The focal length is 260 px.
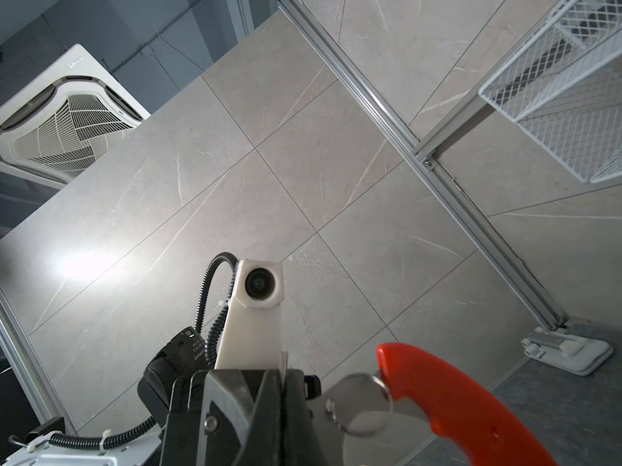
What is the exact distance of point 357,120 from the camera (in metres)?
0.665

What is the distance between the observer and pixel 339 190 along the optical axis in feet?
2.115

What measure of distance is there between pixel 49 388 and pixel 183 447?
0.736 m

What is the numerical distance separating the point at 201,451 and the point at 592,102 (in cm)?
42.1

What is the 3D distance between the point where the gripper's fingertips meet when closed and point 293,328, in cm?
53.7

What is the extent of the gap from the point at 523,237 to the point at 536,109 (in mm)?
386

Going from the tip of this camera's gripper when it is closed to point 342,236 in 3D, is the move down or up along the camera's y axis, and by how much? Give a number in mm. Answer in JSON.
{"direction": "up", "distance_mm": 42}

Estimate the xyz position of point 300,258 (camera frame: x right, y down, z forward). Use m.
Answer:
(-0.030, 0.057, 0.624)

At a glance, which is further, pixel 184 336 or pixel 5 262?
pixel 5 262

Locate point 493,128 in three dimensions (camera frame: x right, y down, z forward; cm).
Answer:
(29.5, -16.1, 46.5)

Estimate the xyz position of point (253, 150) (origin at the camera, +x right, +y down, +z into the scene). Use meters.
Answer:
(-0.150, -0.196, 0.648)

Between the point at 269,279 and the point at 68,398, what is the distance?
2.468 feet

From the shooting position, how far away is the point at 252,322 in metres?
0.176

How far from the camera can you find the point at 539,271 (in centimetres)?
58.5

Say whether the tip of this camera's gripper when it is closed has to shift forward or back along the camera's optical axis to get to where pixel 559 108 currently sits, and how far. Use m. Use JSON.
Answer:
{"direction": "forward", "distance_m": 0.187}

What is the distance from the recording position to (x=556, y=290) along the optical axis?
575mm

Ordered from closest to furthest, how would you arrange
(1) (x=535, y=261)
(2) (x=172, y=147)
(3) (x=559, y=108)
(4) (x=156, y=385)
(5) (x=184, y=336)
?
(4) (x=156, y=385)
(5) (x=184, y=336)
(3) (x=559, y=108)
(1) (x=535, y=261)
(2) (x=172, y=147)

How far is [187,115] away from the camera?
2.137 feet

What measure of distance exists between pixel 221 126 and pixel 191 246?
298 millimetres

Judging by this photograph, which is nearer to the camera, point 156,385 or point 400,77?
point 156,385

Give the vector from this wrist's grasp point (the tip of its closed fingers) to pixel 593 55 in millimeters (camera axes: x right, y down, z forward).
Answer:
(237, -185, 146)

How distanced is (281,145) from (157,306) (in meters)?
0.480

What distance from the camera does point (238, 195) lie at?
2.081 ft

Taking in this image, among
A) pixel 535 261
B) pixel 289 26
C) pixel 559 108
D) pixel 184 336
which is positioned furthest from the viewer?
pixel 289 26

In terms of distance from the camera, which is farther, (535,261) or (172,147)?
(172,147)

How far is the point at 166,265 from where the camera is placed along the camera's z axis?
0.609 metres

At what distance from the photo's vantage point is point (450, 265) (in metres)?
0.634
